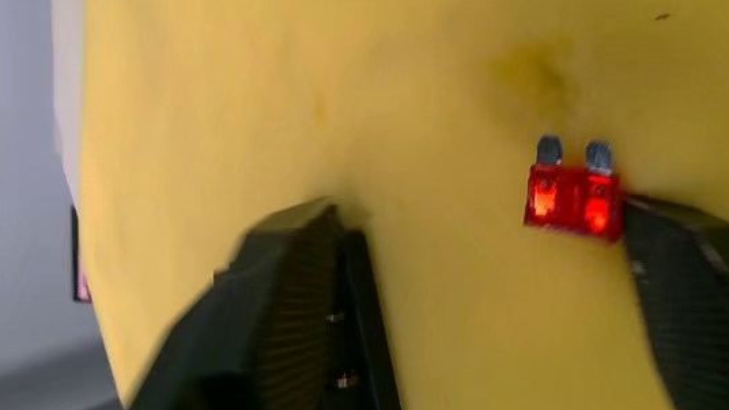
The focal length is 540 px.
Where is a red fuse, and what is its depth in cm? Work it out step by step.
Pixel: (574, 199)
Endpoints: (528, 182), (622, 194)
Span in pixels = sqrt((622 - 528)^2 + (194 - 182)^2) = 95 px
True span ≈ 1.6 cm
Depth = focal length * true span / span in pixels = 540 * 1.6 / 95 = 9.1 cm
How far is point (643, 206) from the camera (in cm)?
8.4
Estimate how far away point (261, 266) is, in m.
0.072
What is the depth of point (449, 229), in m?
0.108
